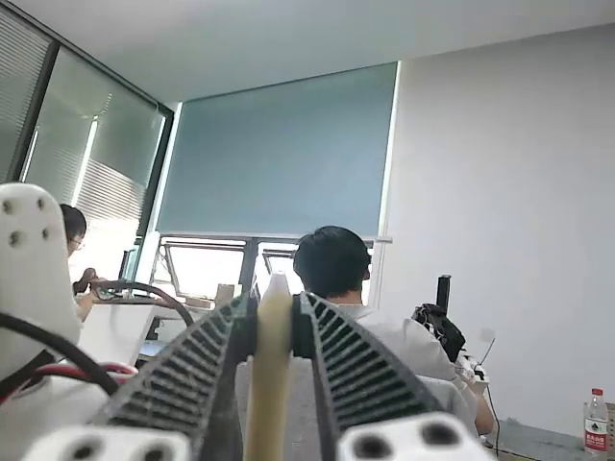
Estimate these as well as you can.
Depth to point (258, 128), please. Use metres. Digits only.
2.780
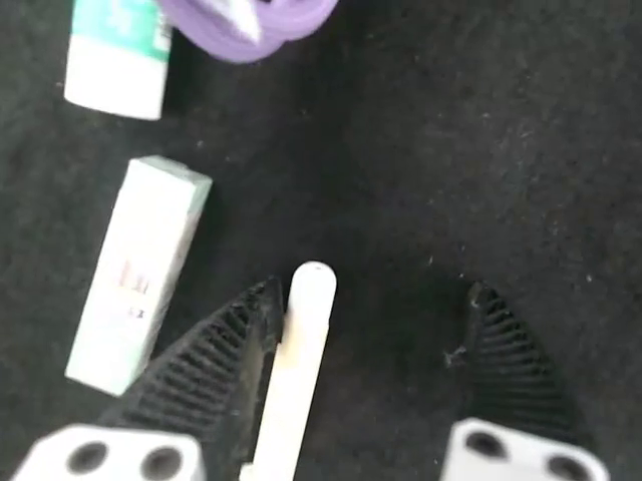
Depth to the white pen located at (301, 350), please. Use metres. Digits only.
0.126
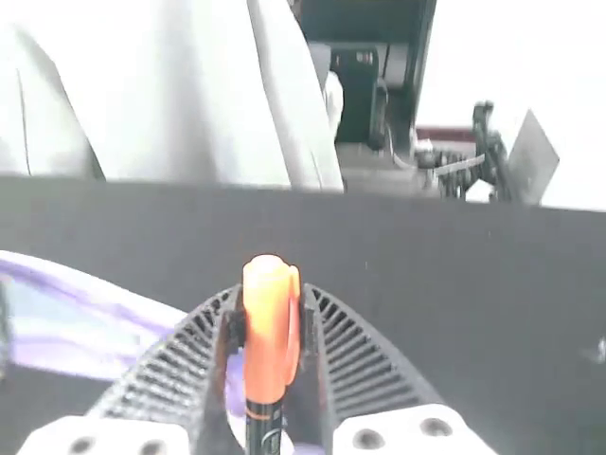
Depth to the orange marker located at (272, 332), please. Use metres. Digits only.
0.122
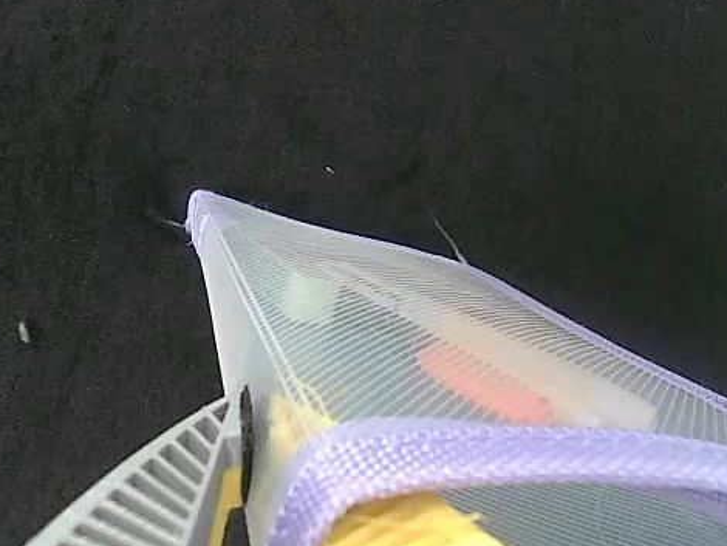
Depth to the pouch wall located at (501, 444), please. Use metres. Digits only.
0.107
